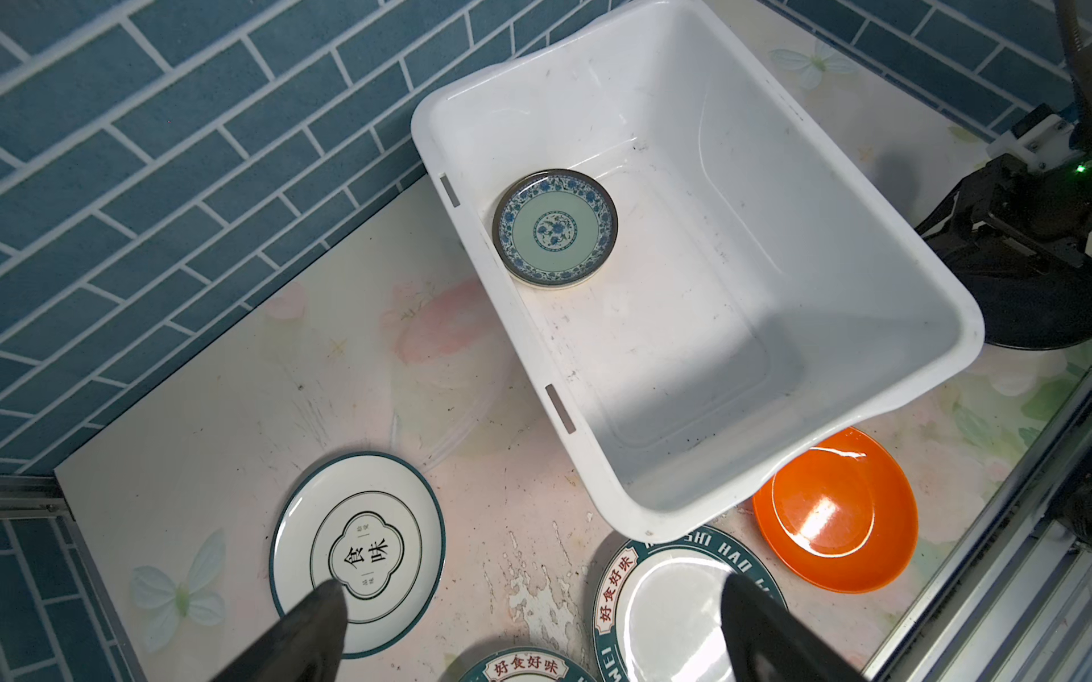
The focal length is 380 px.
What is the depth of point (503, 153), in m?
0.441
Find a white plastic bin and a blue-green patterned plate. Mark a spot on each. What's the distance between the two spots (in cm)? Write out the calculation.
White plastic bin: pixel (771, 314), depth ≈ 43.0 cm
Blue-green patterned plate: pixel (555, 221), depth ≈ 46.8 cm
Offset in the image plane ≈ 26.6 cm
Depth offset = 46.8 - 43.0 = 3.8 cm
Straight-line distance = √(offset in the image plane² + depth offset²) = √(26.6² + 3.8²) = 26.9 cm
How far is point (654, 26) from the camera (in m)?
0.396
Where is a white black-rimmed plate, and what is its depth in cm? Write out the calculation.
Pixel: (362, 522)
Edges: (288, 503), (432, 596)
Apparent size = √((432 - 288)² + (596 - 503)²) = 171 px
Actual size ≈ 17.9 cm
Distance from the camera = focal length · actual size / apparent size = 380 · 17.9 / 171 = 39.8 cm
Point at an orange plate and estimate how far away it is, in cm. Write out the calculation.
Pixel: (836, 510)
Edges: (783, 560), (905, 477)
Apparent size = √((905 - 783)² + (560 - 477)²) = 148 px
Actual size ≈ 14.4 cm
Distance from the camera = focal length · actual size / apparent size = 380 · 14.4 / 148 = 37.0 cm
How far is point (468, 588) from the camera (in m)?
0.386
